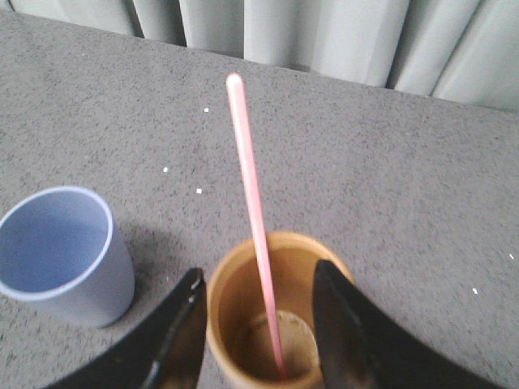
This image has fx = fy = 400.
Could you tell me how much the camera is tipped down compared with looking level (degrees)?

56

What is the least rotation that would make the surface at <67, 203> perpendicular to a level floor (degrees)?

10

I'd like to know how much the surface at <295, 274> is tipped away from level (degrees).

86

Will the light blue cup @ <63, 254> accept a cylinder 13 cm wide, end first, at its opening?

nope

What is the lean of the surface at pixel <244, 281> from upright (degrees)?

5

